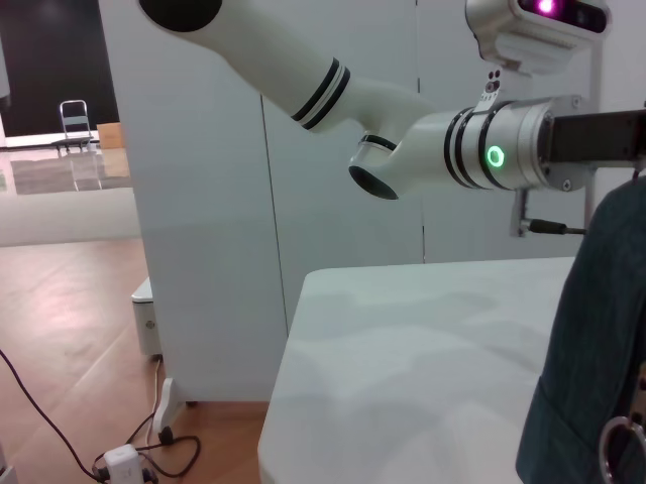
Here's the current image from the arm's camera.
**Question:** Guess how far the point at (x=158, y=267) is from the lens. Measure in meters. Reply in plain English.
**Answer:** I'd estimate 1.79m.

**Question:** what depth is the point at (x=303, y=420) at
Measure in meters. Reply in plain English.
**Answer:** About 0.45m from the camera.

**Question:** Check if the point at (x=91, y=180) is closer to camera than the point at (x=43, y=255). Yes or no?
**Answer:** No.

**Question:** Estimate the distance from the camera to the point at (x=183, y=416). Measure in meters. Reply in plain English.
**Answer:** 2.06m from the camera.

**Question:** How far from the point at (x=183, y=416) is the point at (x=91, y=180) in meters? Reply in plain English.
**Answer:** Just about 4.01m.

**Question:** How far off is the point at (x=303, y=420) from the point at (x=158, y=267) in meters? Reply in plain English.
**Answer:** Best guess: 1.42m.

